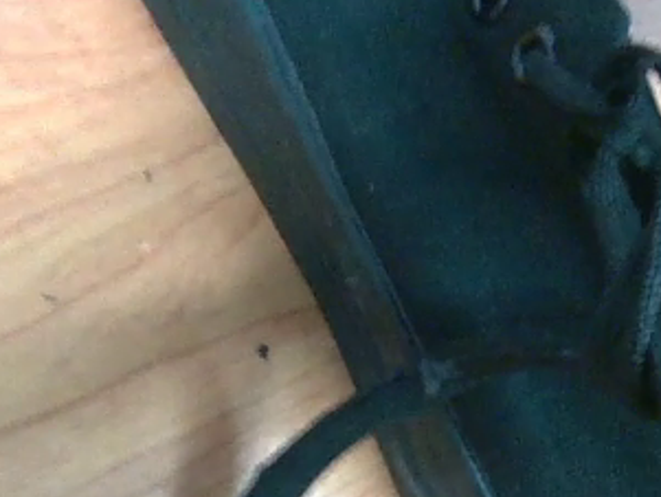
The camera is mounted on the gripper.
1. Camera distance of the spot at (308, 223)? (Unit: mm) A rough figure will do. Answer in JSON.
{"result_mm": 163}
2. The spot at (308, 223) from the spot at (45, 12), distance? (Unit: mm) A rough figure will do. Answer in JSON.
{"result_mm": 58}
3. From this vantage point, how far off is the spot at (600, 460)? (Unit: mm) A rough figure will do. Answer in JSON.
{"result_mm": 144}
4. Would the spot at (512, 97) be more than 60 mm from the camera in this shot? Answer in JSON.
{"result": true}
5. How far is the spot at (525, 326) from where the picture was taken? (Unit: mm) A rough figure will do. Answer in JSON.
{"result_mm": 142}
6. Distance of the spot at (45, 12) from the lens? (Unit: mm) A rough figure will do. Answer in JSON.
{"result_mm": 161}
